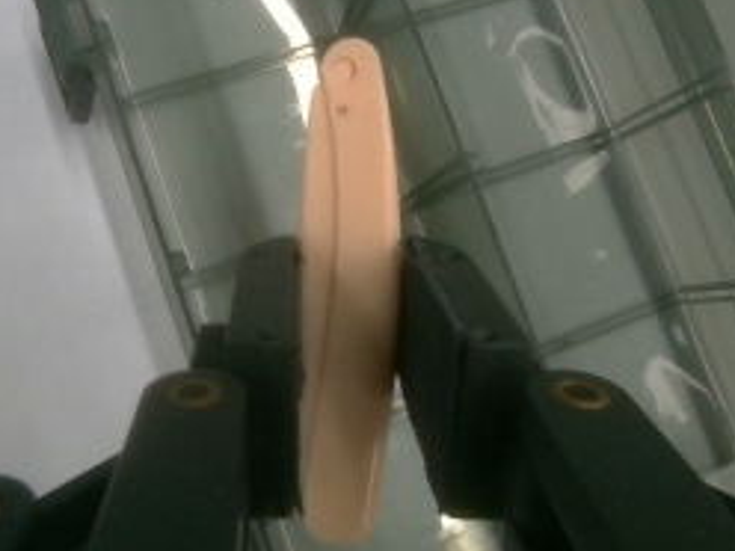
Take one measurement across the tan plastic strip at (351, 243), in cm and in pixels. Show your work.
Actual size ~ 7.0 cm
Edges: (351, 39), (351, 540)
Size in the image = 540 - 39 = 501 px
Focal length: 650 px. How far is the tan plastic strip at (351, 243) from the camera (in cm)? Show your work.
Depth = focal length * actual size / size in the image = 650 * 7.0 / 501 = 9.1 cm
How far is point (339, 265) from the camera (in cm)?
8.6
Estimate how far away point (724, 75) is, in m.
0.14
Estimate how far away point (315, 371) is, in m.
0.09
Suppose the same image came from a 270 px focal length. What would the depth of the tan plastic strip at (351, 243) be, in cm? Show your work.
Depth = focal length * actual size / size in the image = 270 * 7.0 / 501 = 3.8 cm
